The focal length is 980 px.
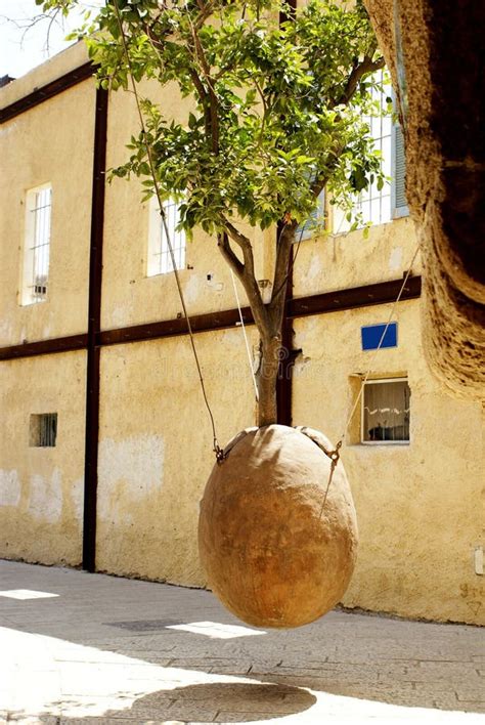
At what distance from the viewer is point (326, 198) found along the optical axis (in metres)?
10.2

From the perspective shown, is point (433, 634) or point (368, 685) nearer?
point (368, 685)

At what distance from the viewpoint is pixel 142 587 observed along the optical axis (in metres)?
11.2

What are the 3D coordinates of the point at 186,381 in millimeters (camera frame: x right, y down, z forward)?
(-664, 226, 11664)

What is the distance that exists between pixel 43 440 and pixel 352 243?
6.31 metres

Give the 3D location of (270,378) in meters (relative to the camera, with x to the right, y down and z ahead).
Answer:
(0.17, 0.10, 5.91)

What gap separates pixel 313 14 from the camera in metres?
7.26

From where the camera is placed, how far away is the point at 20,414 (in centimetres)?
1436

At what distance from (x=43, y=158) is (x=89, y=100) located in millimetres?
1340

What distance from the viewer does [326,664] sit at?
6.70 meters

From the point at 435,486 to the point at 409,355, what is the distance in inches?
48.6

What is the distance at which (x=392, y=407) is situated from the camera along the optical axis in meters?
9.42

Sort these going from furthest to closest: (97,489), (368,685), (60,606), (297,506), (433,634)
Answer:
(97,489) > (60,606) > (433,634) > (368,685) > (297,506)

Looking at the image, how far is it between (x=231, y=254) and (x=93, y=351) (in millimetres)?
6825

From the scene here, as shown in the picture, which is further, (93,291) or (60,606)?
(93,291)

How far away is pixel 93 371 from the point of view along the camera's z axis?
13.0 meters

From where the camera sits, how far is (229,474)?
5.14m

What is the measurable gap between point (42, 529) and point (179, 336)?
368 cm

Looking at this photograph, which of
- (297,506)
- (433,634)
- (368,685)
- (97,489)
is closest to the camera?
(297,506)

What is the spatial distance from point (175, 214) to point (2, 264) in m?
4.07

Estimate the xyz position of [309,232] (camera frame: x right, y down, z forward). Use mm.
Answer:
(707, -1366, 10336)

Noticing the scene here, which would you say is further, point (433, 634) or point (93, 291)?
point (93, 291)

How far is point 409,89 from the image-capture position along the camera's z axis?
1534mm
